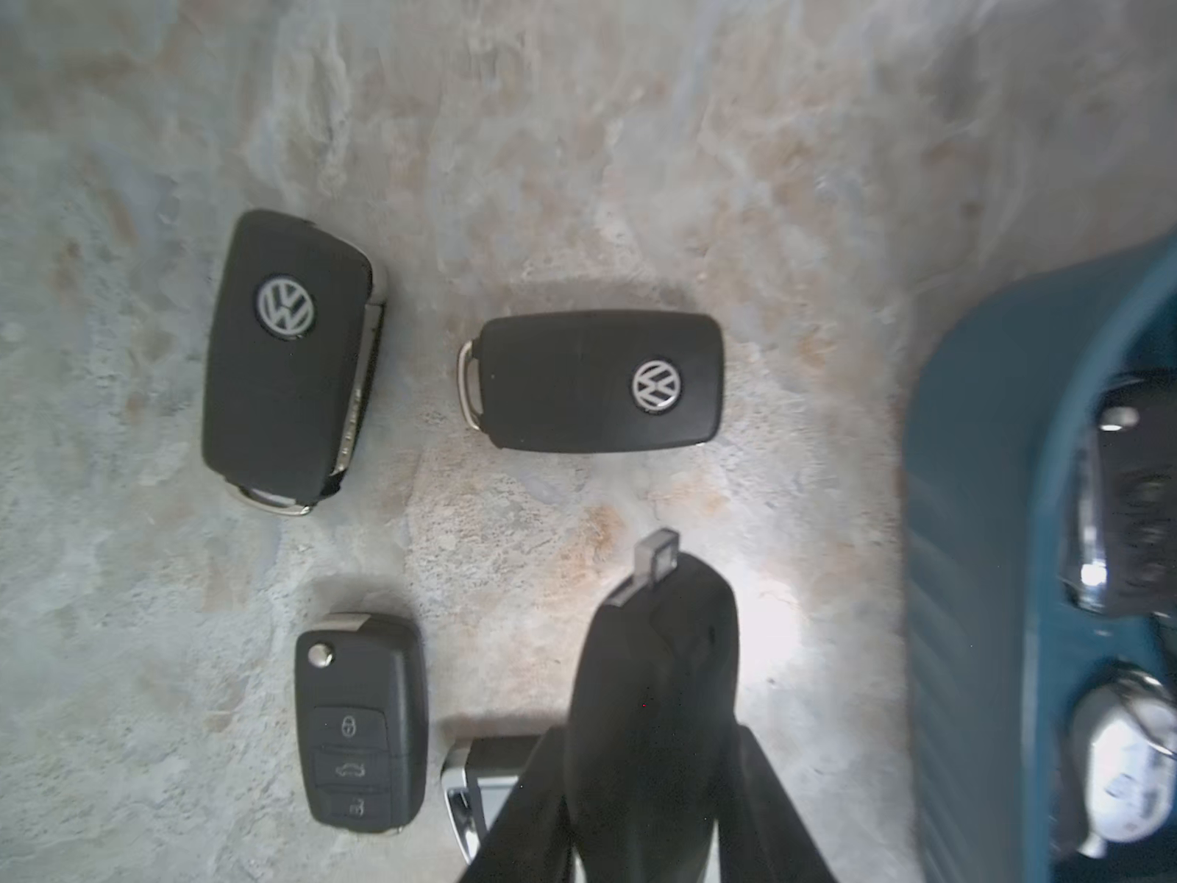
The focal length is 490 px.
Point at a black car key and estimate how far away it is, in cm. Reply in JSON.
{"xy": [596, 381], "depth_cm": 12.0}
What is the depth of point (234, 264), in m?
0.110
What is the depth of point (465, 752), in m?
0.154
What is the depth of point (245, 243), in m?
0.109
